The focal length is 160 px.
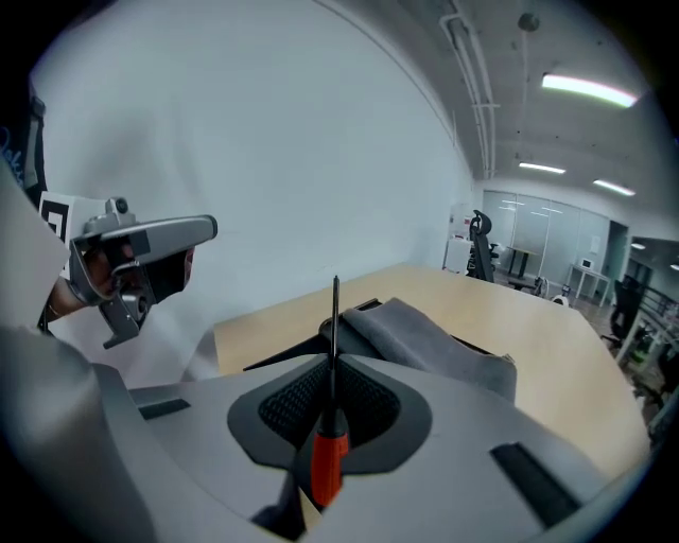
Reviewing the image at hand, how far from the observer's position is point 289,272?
1.646 ft

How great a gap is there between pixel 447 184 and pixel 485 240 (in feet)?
2.965

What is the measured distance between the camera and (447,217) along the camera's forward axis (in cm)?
168.7

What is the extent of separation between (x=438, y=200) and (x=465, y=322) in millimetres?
1458

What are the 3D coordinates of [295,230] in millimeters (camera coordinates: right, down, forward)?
(-136, -133, 482)

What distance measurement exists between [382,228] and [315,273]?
1.458 feet

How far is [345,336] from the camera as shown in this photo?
0.753 ft

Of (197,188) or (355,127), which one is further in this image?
(355,127)

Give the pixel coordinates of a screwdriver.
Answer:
[327,458]

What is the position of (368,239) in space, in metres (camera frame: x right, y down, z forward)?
(0.140, -0.161, 0.737)

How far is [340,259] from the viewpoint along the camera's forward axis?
642mm

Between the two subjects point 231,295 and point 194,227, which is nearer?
point 194,227

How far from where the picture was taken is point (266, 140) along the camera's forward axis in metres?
0.345

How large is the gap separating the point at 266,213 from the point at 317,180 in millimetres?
208

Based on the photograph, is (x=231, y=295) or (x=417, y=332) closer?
(x=417, y=332)

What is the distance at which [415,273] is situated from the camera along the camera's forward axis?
77.9 cm

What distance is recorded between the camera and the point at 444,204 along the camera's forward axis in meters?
1.491

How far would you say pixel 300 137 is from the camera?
1.322ft
